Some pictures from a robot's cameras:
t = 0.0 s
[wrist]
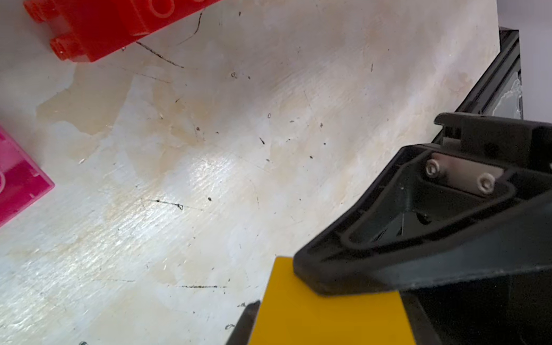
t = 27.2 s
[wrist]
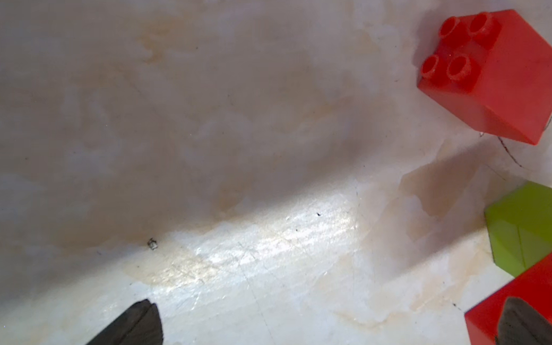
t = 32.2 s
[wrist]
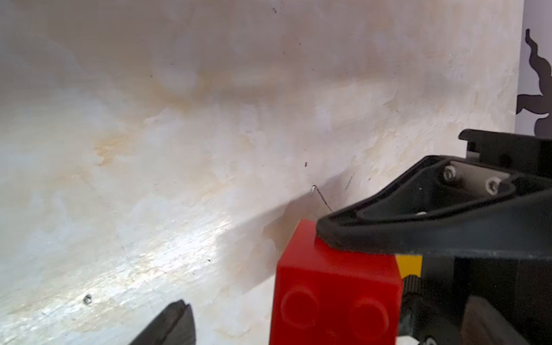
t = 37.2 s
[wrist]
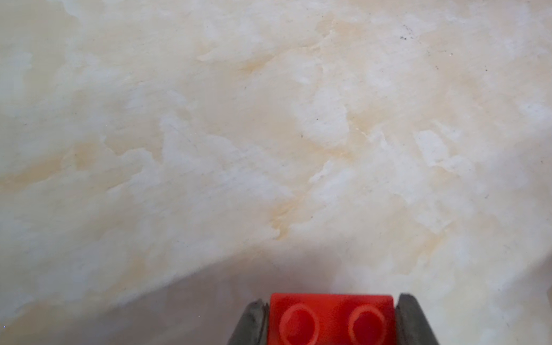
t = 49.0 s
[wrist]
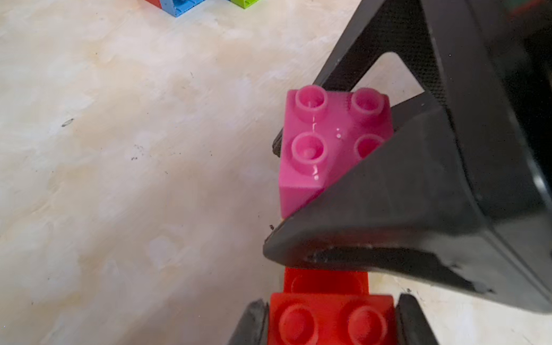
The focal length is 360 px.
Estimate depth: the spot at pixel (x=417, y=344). Roughly 69 millimetres
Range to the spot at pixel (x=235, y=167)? Roughly 235 millimetres
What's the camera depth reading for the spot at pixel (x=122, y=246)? Roughly 213 millimetres
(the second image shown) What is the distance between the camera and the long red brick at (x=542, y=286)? Roughly 115 millimetres
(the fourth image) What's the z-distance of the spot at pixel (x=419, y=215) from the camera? Roughly 144 millimetres
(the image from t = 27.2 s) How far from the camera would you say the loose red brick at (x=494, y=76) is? Roughly 112 millimetres
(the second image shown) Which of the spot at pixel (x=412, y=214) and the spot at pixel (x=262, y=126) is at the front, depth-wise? The spot at pixel (x=262, y=126)
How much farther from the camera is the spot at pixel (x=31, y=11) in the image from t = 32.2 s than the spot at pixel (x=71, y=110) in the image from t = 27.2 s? 28 millimetres
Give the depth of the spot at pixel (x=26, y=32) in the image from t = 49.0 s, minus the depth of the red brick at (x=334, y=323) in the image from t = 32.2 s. 219 millimetres
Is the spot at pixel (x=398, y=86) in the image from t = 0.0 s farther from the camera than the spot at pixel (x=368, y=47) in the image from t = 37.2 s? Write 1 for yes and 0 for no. 1
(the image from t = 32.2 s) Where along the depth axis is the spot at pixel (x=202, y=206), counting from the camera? Roughly 209 millimetres
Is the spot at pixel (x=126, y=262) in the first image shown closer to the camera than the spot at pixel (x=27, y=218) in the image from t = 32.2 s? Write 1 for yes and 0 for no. 0
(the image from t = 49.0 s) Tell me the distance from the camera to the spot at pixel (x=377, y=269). Roughly 108 millimetres
